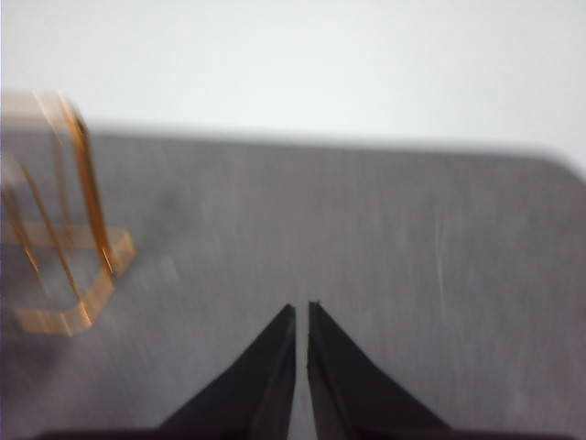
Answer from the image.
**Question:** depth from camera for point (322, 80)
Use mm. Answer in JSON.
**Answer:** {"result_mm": 664}

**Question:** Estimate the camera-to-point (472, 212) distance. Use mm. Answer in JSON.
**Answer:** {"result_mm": 520}

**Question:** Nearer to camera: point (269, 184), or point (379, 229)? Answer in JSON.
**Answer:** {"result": "point (379, 229)"}

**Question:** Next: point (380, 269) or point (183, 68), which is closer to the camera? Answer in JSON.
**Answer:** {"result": "point (380, 269)"}

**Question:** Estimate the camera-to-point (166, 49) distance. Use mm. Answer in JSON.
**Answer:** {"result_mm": 657}

